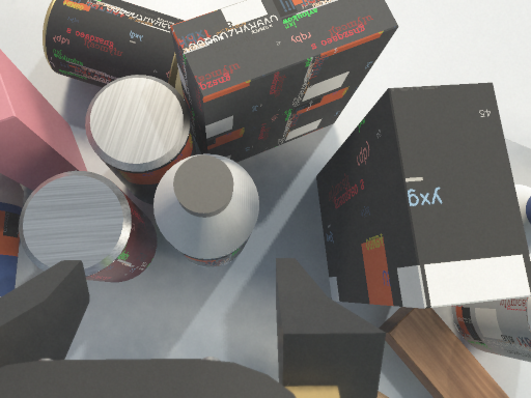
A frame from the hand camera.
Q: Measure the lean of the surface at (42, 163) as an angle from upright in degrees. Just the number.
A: 0
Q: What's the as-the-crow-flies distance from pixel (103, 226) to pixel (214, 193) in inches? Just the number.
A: 3
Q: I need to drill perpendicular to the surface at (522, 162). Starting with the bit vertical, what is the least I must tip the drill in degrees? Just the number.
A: 0
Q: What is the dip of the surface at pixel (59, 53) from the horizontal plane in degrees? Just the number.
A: 56
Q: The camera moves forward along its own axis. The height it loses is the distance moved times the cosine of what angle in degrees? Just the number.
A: 13
